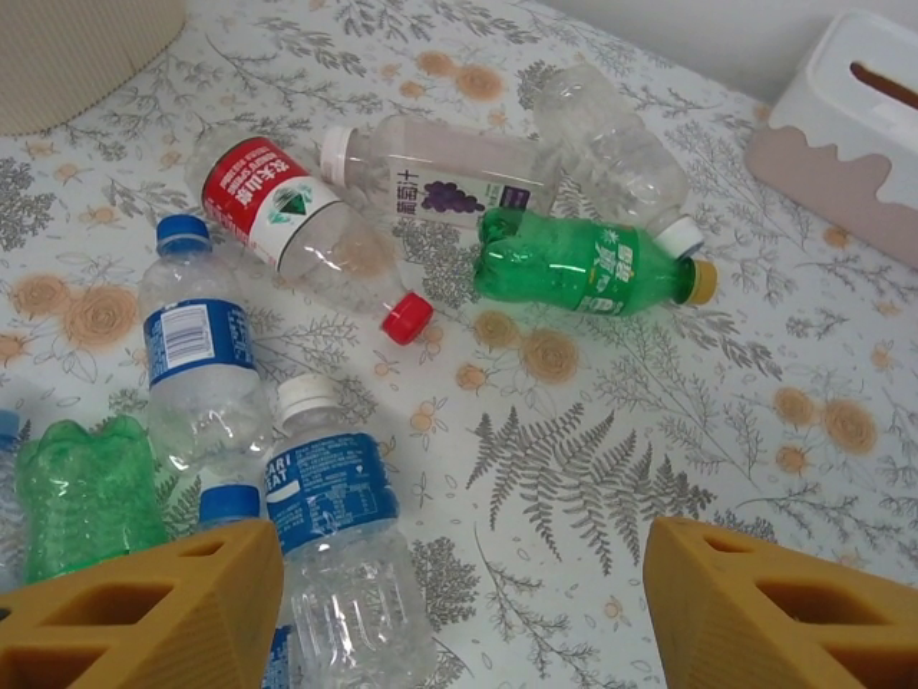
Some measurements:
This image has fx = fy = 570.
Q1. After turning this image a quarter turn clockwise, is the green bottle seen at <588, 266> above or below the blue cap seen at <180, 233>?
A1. Below

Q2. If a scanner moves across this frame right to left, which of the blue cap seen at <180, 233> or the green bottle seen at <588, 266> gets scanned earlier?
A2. The green bottle

